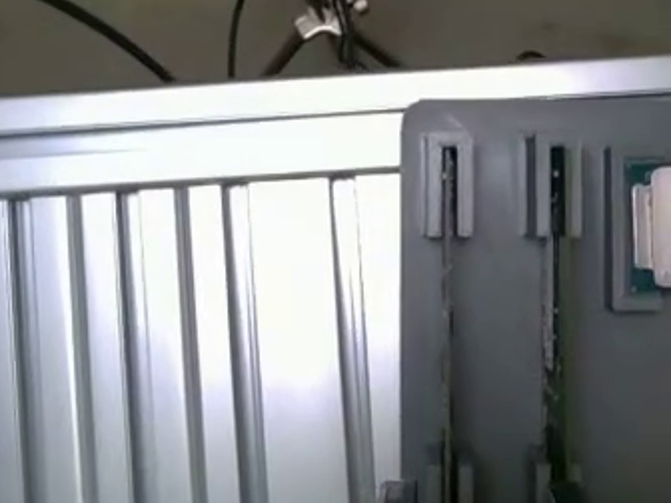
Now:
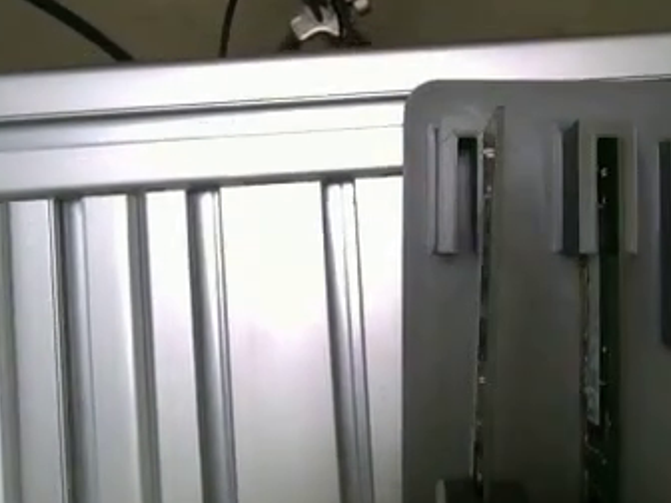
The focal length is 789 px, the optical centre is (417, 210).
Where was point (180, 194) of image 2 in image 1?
[216, 188]
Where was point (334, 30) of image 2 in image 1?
[335, 30]
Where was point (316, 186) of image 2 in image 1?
[325, 182]
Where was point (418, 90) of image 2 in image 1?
[411, 107]
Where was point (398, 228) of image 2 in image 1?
[393, 216]
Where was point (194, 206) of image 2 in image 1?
[227, 198]
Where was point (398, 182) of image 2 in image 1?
[394, 180]
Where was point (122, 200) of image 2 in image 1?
[170, 193]
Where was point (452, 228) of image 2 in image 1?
[438, 217]
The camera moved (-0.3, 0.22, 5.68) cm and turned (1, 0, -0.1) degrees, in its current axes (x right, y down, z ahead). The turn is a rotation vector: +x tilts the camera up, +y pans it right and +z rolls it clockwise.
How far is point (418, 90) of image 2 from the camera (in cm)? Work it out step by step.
Same point in image 1: (411, 107)
Lens distortion: small
Without the rotation = (411, 107) rotated by (-1, 0, 0.1) degrees = (411, 121)
Parallax in y = 121 - 90 = 31 px
Pixels from centre = 121 - 210 = -89 px
Depth = (focal length × move down - pixels from centre × move ahead) / parallax = (789 × 0.22 - (-89) × 5.68) / 31 = (173.58 - (-505.52)) / 31 = 679.1 / 31 = 21.9 cm
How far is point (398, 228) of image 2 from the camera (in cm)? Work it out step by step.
Same point in image 1: (393, 216)
Lens distortion: small
Without the rotation = (393, 216) rotated by (-1, 0, 0.1) degrees = (393, 230)
Parallax in x = 393 - 398 = -5 px, too small to triangulate
Estimated depth ≈ 23.3 cm
